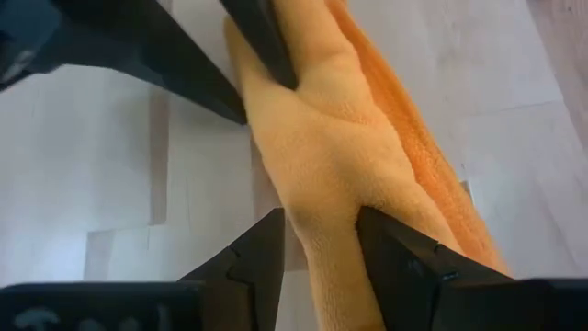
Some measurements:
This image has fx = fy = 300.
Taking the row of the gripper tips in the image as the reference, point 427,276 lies below it.
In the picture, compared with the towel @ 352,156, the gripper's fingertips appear lower.
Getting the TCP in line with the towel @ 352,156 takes 0.011m right and 0.021m up.
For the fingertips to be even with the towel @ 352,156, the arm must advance 0.006m.
